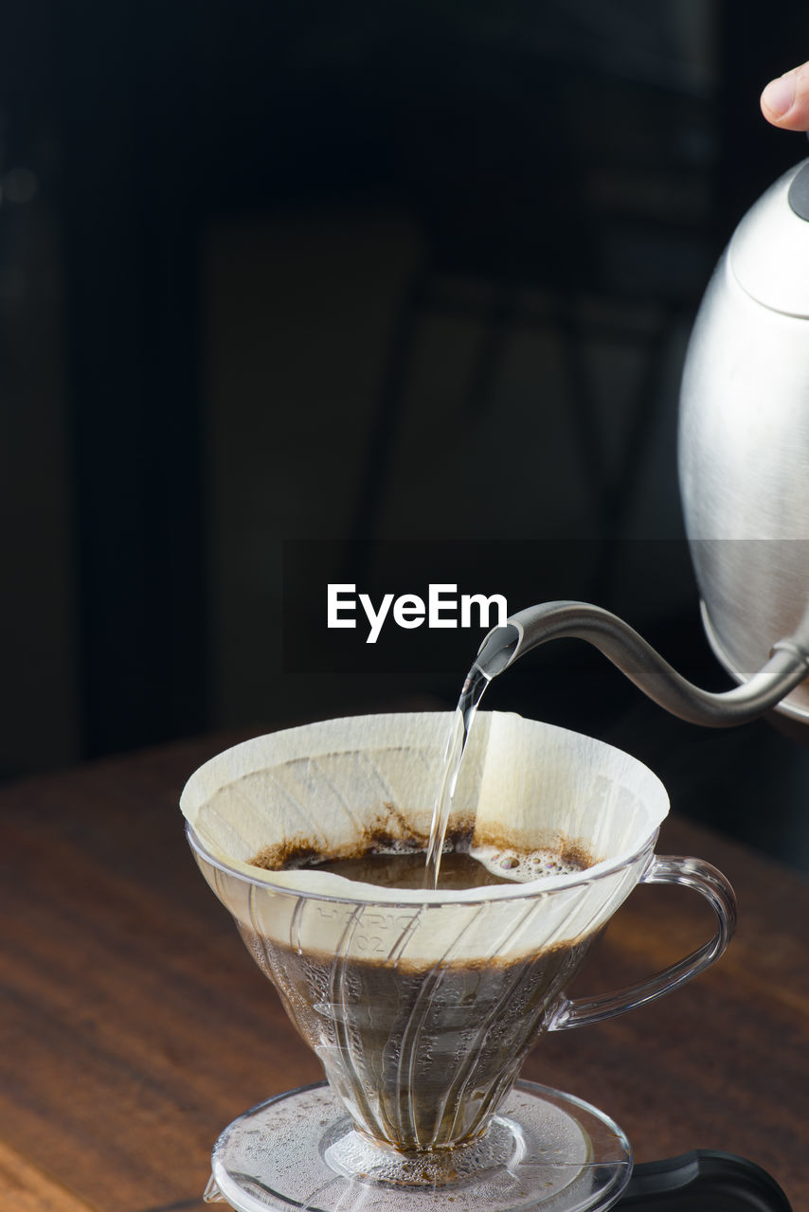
Report the point-to-point distance between the paper coffee filter at pixel <403, 792> and the dripper handle at pixel <682, 968>. -> 8.2 cm
depth from camera for the paper coffee filter -> 54.9 cm
Need the paper coffee filter's length. -> 12.0 cm
Can u tell how long the dripper handle at pixel <682, 968> is -> 5.4 cm
